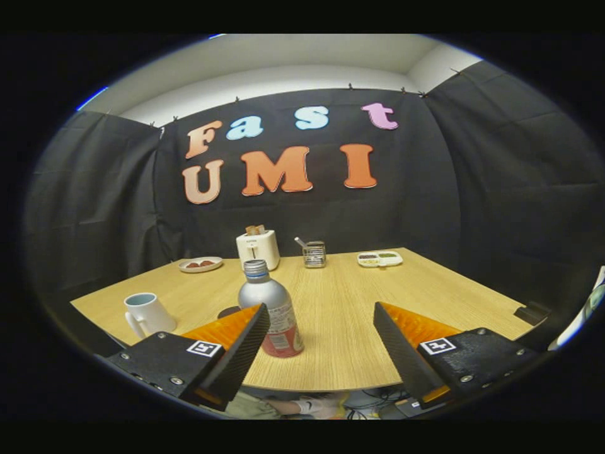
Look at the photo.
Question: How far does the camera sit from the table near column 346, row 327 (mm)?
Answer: 318 millimetres

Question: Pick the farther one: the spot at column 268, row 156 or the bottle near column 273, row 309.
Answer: The spot at column 268, row 156

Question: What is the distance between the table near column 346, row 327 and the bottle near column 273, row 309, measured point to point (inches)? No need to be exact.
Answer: 7 inches

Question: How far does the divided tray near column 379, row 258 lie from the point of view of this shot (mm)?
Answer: 681 millimetres

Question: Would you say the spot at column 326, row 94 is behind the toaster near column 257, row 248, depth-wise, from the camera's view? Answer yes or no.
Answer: Yes

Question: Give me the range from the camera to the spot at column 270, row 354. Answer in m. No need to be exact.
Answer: 0.25 metres

